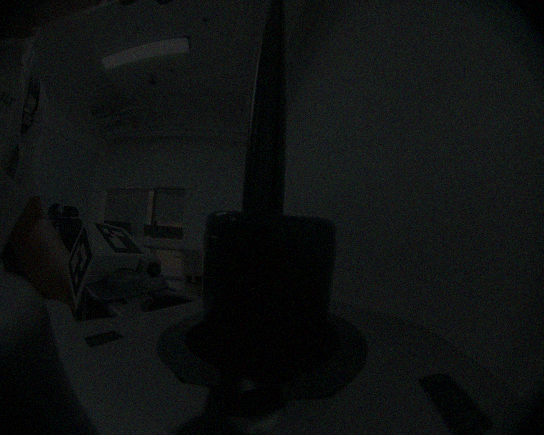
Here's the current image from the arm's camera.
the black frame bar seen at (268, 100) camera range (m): 0.07
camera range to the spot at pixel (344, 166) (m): 0.68
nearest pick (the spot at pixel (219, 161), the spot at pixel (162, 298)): spot at pixel (162, 298)
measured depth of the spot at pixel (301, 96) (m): 1.28
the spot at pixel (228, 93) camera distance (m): 2.20
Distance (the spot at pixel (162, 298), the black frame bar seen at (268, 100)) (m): 0.20
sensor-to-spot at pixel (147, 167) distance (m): 2.21
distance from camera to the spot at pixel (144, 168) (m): 2.20
